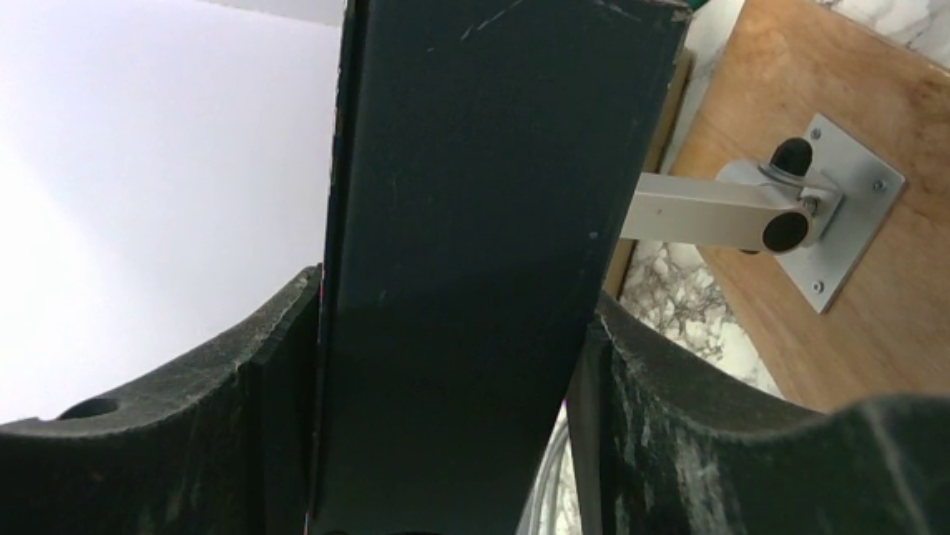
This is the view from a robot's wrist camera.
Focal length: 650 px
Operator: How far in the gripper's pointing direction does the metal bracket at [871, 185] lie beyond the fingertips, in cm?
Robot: About 17.2 cm, forward only.
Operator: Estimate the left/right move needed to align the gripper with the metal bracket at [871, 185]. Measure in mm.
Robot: That's 242 mm to the right.
